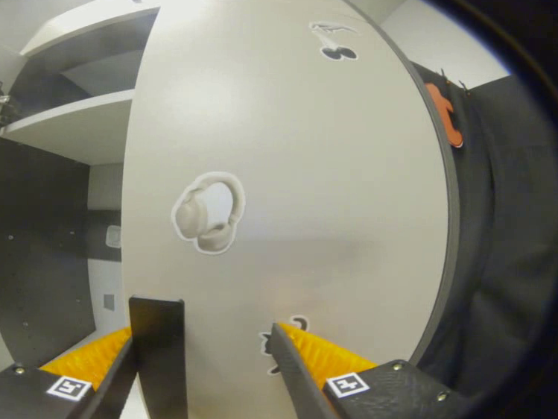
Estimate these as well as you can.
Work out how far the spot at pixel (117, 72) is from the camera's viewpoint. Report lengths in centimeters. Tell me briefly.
I'd say 29.2 centimetres.
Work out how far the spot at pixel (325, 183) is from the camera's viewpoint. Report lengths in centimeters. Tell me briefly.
I'd say 15.4 centimetres.
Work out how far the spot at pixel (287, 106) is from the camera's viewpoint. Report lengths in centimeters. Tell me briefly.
I'd say 15.4 centimetres.
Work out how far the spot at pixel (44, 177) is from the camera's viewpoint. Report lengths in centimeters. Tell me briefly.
I'd say 24.1 centimetres.
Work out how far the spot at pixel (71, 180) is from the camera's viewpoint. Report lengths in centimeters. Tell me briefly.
I'd say 31.4 centimetres.
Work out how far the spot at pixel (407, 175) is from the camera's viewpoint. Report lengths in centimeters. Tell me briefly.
I'd say 17.0 centimetres.
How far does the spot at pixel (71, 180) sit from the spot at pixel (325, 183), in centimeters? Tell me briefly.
It's about 43.5 centimetres.
